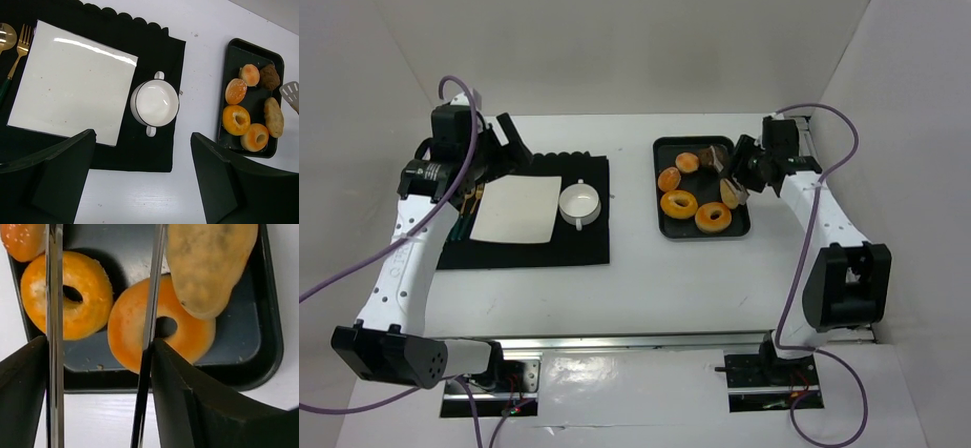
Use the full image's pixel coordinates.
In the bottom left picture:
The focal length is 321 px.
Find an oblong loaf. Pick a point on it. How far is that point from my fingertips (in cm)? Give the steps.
Where the fingertips would meet: pixel (98, 344), depth ≈ 14.9 cm
Oblong loaf: pixel (210, 224), depth ≈ 22.1 cm
Forward = object depth − fingertip depth = 22.1 − 14.9 = 7.2 cm
Right of the fingertips ≈ 7.4 cm
Down from the fingertips ≈ -7.4 cm
Distance = √(forward² + right² + down²) = √(7.2² + 7.4² + (-7.4)²) = 12.7 cm
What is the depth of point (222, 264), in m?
0.215
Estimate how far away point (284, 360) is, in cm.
26.0
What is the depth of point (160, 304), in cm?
25.6
